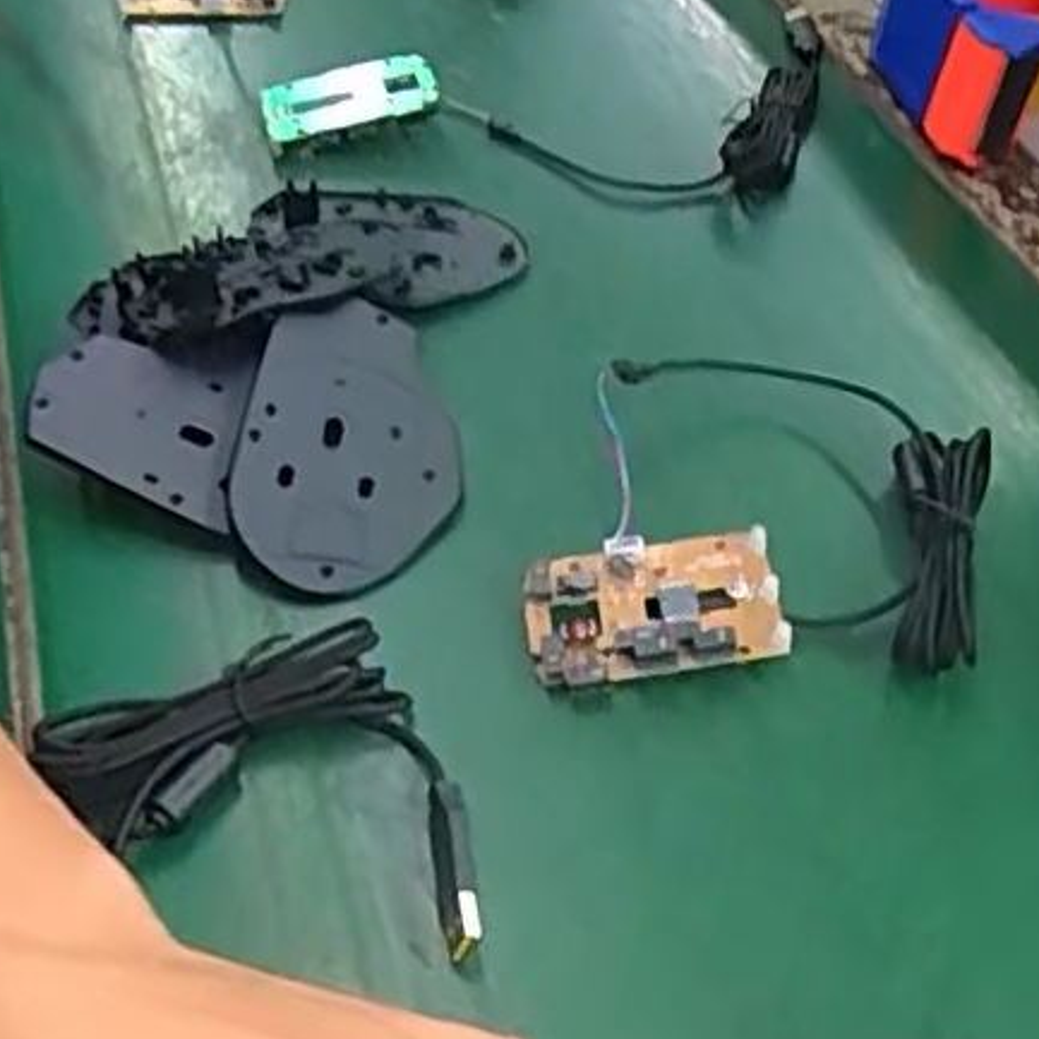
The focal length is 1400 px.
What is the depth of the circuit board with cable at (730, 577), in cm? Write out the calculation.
Opposite edges: (524, 574), (974, 574)
True size ~ 14.7 cm
Apparent size = 974 - 524 = 450 px
Distance from the camera = focal length * true size / apparent size = 1400 * 14.7 / 450 = 45.7 cm
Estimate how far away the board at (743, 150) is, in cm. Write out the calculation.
Opposite edges: (282, 154), (818, 93)
True size ~ 25.6 cm
Apparent size = sqrt((818 - 282)**2 + (154 - 93)**2) = 539 px
Distance from the camera = focal length * true size / apparent size = 1400 * 25.6 / 539 = 66.5 cm
